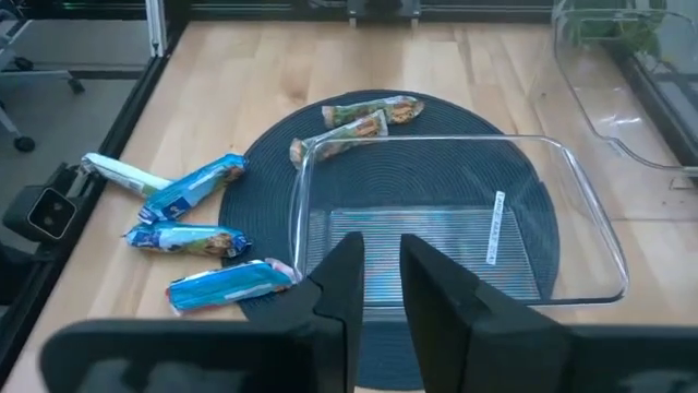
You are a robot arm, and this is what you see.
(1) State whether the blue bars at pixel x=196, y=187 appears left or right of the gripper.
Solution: Left.
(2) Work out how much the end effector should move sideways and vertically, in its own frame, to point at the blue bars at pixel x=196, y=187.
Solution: 18 cm left and 7 cm down.
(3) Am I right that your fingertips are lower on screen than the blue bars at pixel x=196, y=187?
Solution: Yes.
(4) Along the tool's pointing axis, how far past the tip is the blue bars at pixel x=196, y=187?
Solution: 27 cm.
